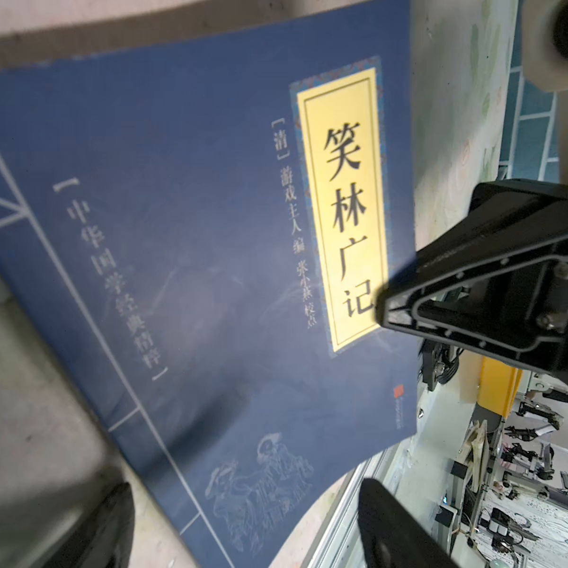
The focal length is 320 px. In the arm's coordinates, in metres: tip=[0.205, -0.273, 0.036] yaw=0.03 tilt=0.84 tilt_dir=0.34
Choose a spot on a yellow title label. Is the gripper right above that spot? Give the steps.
Yellow title label: pixel (338, 107)
Spot straight below the gripper: (205, 467)
Gap right in the image ≈ 0.037 m
Gap up in the image ≈ 0.103 m
Image right, in the arm's axes = (cos(yaw), sin(yaw)) = (cos(0.03), sin(0.03)) = (1.000, 0.030)
Image up, in the arm's axes = (-sin(yaw), cos(yaw)) = (-0.030, 1.000)
Move = gap right · image right + gap up · image up = 0.037 · (1.000, 0.030) + 0.103 · (-0.030, 1.000) = (0.034, 0.104) m
Target = tip + move = (0.205, -0.273) + (0.034, 0.104) = (0.239, -0.169) m
Length of the move = √(0.034² + 0.104²) = 0.109 m
Lined up (within 0.02 m)? 0.109 ≥ 0.02, so no
